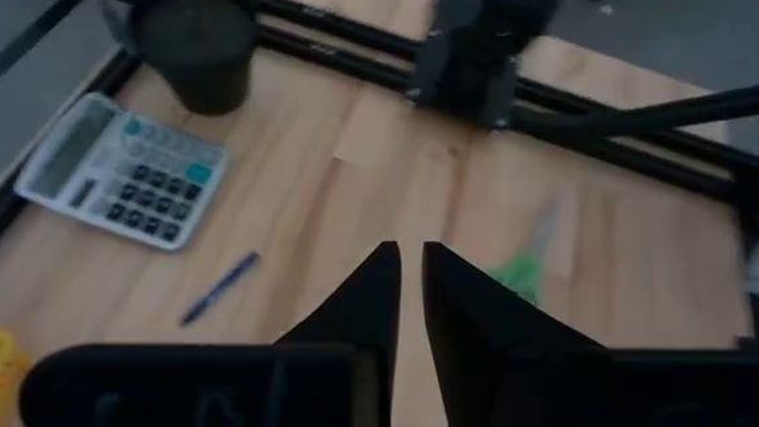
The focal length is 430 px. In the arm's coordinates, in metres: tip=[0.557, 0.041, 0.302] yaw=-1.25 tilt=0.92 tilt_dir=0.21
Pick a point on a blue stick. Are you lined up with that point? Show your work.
Blue stick: pixel (220, 287)
Spot straight below the gripper: (342, 403)
Offset right in the image ≈ -0.116 m
Offset up in the image ≈ 0.093 m
Image right, in the arm's axes = (cos(yaw), sin(yaw)) = (cos(-1.25), sin(-1.25)) = (0.315, -0.949)
Image up, in the arm's axes = (-sin(yaw), cos(yaw)) = (0.949, 0.315)
Move = offset right × image right + offset up × image up = -0.116 × (0.315, -0.949) + 0.093 × (0.949, 0.315) = (0.052, 0.139) m
Goal = tip + move = (0.557, 0.041) + (0.052, 0.139) = (0.609, 0.180) m
Distance to move = √(0.052² + 0.139²) = 0.148 m
Lined up (within 0.02 m)? 0.148 ≥ 0.02, so no
